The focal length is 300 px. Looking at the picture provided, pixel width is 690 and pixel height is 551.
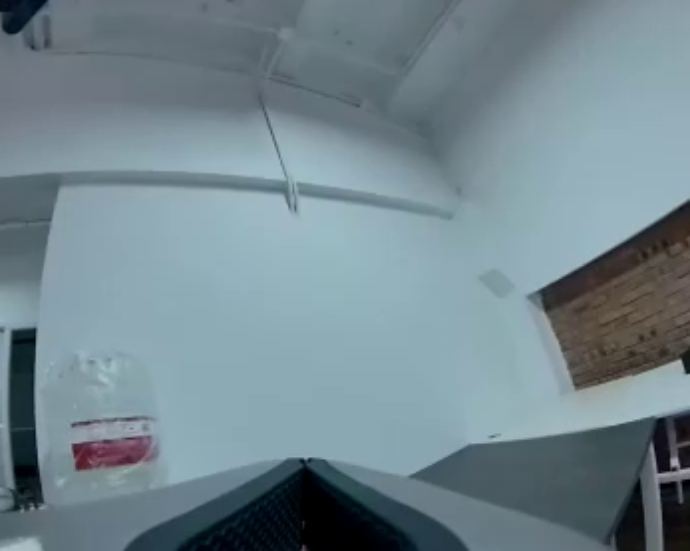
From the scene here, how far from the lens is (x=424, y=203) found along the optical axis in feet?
5.925

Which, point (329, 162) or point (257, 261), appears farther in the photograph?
point (329, 162)

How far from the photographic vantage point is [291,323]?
106.0cm

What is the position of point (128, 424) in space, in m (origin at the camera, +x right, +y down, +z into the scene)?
(-0.445, 0.299, 0.472)

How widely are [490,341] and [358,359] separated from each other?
88.5cm

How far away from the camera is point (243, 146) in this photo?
1334 millimetres

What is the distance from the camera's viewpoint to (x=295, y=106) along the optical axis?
5.613 ft

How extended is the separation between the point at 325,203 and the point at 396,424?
3.427ft

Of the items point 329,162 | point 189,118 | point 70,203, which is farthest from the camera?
point 329,162

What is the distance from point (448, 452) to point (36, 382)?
1.506 meters

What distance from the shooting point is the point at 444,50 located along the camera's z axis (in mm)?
1820

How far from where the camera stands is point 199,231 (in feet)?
3.477

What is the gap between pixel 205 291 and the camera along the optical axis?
3.156 feet

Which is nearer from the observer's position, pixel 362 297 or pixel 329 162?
pixel 362 297

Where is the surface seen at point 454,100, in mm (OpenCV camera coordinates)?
(825, -1311, 2079)

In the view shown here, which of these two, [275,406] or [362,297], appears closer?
[275,406]

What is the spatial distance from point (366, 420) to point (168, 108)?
5.509 ft

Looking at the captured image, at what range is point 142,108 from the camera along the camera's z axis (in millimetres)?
1178

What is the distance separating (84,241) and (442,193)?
198.1 cm

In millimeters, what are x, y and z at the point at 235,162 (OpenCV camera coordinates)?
(-475, -515, 1256)

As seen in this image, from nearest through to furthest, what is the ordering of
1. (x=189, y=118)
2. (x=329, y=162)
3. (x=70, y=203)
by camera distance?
(x=70, y=203)
(x=189, y=118)
(x=329, y=162)

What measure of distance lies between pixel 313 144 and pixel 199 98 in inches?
25.88

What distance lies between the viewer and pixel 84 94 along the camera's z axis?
41.89 inches
